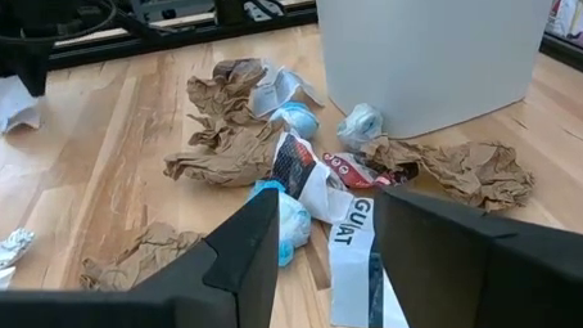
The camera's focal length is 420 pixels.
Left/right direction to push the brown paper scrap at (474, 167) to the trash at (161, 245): left.
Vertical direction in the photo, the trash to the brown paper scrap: up.
